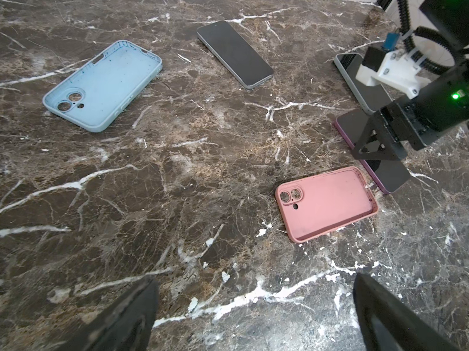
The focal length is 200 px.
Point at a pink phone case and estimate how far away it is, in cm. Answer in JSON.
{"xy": [327, 200], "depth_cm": 28.3}
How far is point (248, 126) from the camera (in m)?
0.305
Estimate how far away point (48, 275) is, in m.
0.183
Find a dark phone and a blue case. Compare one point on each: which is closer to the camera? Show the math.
Dark phone: pixel (218, 35), depth ≈ 36.1 cm
Blue case: pixel (89, 99), depth ≈ 25.9 cm
Compare the depths: 25.9 < 36.1
Answer: blue case
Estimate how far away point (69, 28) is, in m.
0.302
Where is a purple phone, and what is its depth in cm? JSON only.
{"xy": [390, 174], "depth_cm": 32.9}
